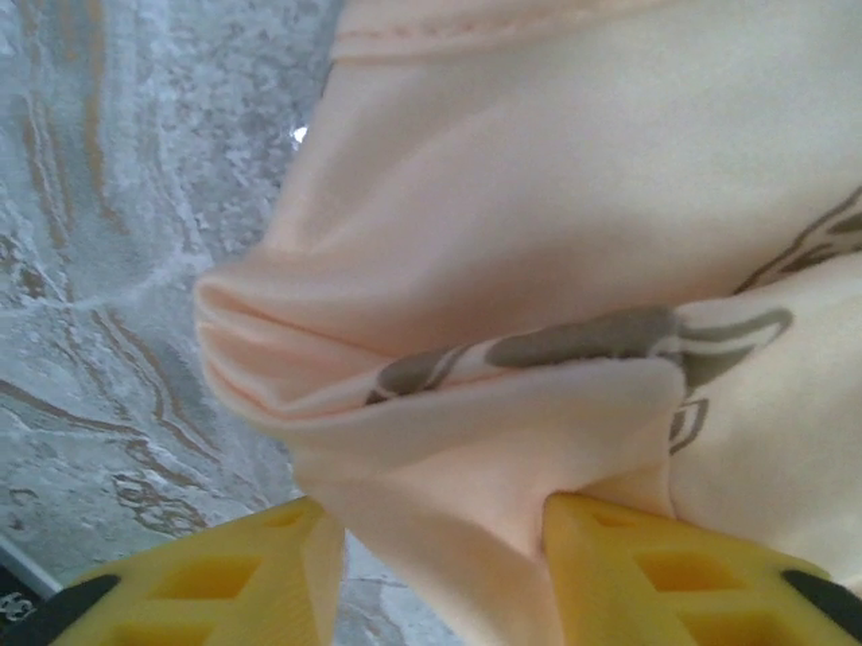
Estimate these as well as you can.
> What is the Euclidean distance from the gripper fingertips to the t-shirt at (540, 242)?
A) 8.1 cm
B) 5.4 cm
B
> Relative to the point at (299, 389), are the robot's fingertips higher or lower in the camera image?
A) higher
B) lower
B
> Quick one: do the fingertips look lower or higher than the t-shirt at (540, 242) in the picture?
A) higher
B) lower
B
